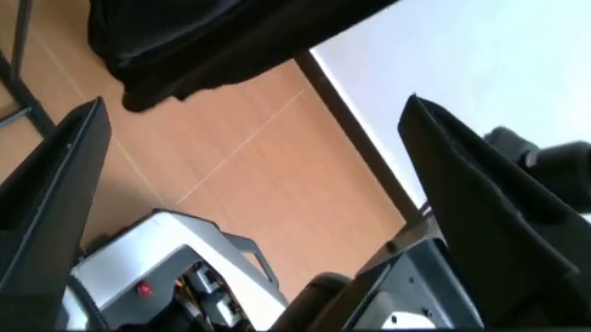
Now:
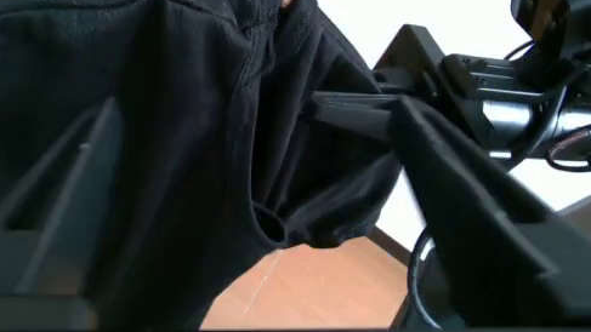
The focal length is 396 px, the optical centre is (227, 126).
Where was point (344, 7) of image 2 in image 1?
out of view
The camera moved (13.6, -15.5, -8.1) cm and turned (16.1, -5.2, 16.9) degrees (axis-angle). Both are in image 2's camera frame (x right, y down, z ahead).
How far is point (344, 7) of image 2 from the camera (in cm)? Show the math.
Match in image 1: out of view, so can't triangulate
Estimated depth ≈ 124.8 cm
